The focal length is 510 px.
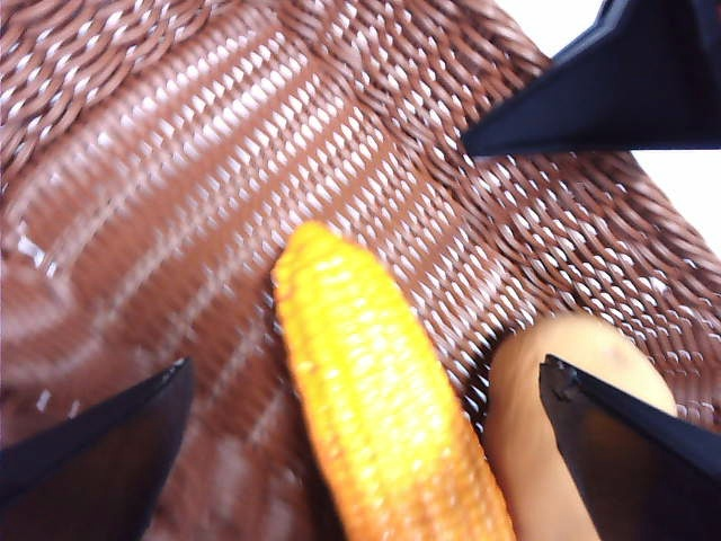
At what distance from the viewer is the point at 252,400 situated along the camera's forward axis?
183mm

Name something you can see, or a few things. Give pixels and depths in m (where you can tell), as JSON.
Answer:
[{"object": "orange corn", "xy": [377, 405], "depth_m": 0.153}, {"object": "tan potato", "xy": [542, 441]}, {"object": "basket", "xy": [224, 169], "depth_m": 0.196}]

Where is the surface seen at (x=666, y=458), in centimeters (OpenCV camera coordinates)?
(4.9, 3.1, 8.4)

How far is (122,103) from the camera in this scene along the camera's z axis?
19.2cm

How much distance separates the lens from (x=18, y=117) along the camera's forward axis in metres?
0.171

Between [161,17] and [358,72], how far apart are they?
0.251 feet

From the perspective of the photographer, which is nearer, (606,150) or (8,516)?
(8,516)

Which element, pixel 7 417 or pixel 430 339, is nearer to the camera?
pixel 7 417

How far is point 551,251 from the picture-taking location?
0.711 feet

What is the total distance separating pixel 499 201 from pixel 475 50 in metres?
0.060

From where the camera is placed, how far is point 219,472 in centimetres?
16.4

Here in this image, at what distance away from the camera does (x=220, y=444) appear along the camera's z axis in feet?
0.559

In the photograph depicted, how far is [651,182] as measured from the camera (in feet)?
0.596

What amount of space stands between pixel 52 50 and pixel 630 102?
183mm

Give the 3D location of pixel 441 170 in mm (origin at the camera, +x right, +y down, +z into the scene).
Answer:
(31, -43, 219)

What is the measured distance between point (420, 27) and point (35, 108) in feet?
0.456

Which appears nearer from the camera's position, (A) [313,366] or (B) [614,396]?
(B) [614,396]

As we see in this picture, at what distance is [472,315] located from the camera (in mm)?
211
